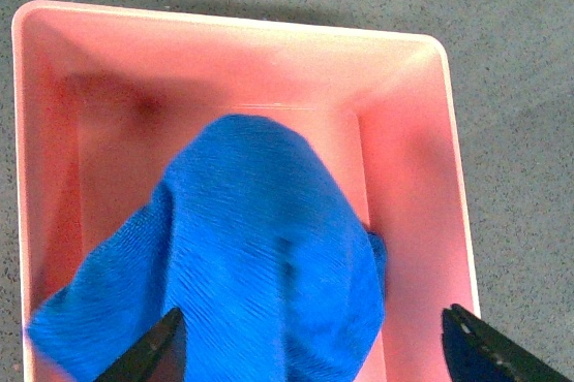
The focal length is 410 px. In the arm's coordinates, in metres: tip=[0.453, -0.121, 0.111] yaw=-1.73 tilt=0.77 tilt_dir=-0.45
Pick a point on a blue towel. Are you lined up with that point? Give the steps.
Blue towel: pixel (262, 272)
Spot straight below the gripper: (234, 313)
Error right in the image ~ 0.012 m
Error up in the image ~ 0.019 m
Image right, in the arm's axes = (cos(yaw), sin(yaw)) = (cos(-1.73), sin(-1.73)) = (-0.159, -0.987)
Image up, in the arm's axes = (-sin(yaw), cos(yaw)) = (0.987, -0.159)
Move = error right * image right + error up * image up = 0.012 * (-0.159, -0.987) + 0.019 * (0.987, -0.159) = (0.017, -0.015) m
Target = tip + move = (0.453, -0.121) + (0.017, -0.015) = (0.470, -0.136) m
Distance to move = sqrt(0.017**2 + (-0.015)**2) = 0.023 m
Lined up (within 0.02 m)? 0.023 >= 0.02, so no
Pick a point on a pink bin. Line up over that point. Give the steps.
Pink bin: pixel (220, 56)
Spot straight below the gripper: (234, 313)
Error right in the image ~ -0.005 m
Error up in the image ~ 0.154 m
Image right, in the arm's axes = (cos(yaw), sin(yaw)) = (cos(-1.73), sin(-1.73)) = (-0.159, -0.987)
Image up, in the arm's axes = (-sin(yaw), cos(yaw)) = (0.987, -0.159)
Move = error right * image right + error up * image up = -0.005 * (-0.159, -0.987) + 0.154 * (0.987, -0.159) = (0.153, -0.020) m
Target = tip + move = (0.453, -0.121) + (0.153, -0.020) = (0.606, -0.141) m
Distance to move = sqrt(0.153**2 + (-0.020)**2) = 0.154 m
Lined up to begin with (within 0.02 m)? 0.154 >= 0.02, so no
